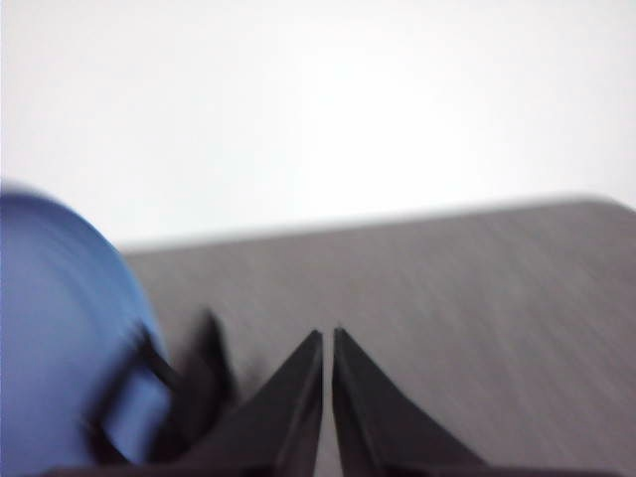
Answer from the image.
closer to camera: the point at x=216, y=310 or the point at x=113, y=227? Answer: The point at x=216, y=310
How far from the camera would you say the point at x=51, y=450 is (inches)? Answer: 11.0 inches
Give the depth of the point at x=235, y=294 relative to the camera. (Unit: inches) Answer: 21.3 inches
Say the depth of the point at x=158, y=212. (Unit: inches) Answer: 29.4 inches
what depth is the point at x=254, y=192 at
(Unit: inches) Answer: 28.9 inches
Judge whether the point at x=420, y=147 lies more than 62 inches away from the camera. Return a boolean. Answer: False
